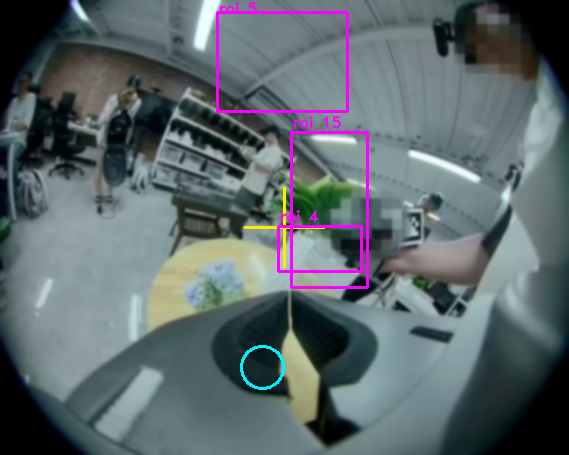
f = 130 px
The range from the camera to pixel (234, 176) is 2.9 metres.
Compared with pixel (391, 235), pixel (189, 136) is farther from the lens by 1.7 metres.
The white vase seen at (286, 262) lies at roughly 0.3 metres from the camera.
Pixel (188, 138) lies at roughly 1.9 metres from the camera.
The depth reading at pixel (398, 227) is 0.2 metres.
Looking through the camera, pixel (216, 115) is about 2.0 metres away.
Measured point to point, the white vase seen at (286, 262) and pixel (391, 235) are 0.2 metres apart.
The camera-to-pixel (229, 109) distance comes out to 2.2 metres.
